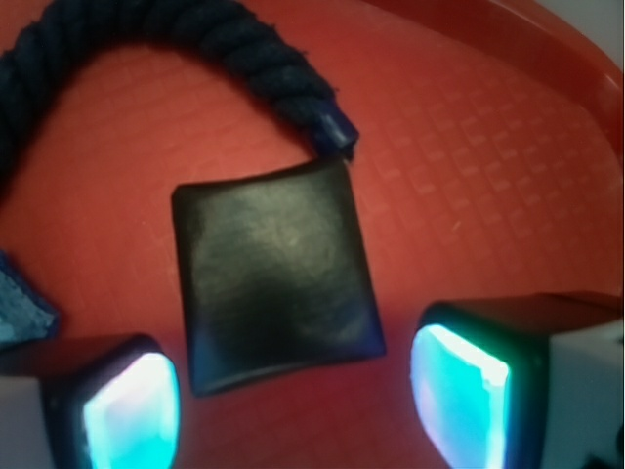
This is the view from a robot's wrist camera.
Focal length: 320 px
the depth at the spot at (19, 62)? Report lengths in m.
about 0.093 m
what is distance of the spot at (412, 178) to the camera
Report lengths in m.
about 0.110 m
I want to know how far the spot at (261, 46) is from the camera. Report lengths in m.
about 0.103 m
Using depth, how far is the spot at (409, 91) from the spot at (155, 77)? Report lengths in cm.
about 9.1 cm
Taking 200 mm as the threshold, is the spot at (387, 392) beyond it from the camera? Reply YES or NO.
NO
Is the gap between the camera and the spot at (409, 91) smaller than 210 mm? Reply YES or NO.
YES
